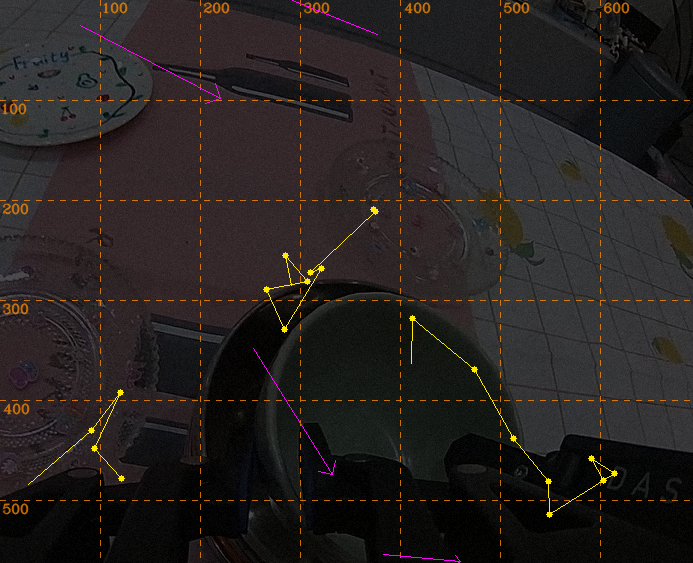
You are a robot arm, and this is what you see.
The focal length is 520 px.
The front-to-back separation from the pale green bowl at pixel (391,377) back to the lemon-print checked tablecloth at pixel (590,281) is 10.0 inches.
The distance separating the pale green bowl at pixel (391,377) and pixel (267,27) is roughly 17.6 inches.
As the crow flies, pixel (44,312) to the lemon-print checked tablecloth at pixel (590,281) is 17.4 inches.
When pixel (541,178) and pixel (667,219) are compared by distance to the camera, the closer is pixel (541,178).
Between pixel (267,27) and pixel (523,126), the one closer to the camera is pixel (267,27).
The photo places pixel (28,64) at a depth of 13.4 inches.
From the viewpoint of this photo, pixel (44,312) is 9.5 inches away.
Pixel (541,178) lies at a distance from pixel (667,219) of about 10.6 inches.
